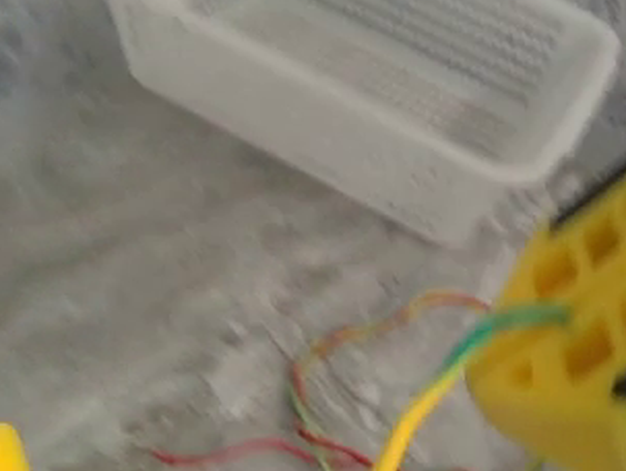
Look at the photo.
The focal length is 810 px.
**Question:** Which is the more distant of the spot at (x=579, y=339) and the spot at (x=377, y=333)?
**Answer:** The spot at (x=377, y=333) is the farther one.

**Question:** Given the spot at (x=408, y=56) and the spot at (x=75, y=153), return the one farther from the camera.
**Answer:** The spot at (x=408, y=56) is further away.

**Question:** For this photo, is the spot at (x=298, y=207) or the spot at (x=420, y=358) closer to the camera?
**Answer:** The spot at (x=420, y=358), I think.

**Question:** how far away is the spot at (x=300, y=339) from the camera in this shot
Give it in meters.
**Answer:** About 0.483 metres from the camera.

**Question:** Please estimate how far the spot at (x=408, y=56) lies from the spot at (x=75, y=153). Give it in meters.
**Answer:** 0.299 metres or so.

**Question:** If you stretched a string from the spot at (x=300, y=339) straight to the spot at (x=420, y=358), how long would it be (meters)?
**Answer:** Close to 0.072 metres.

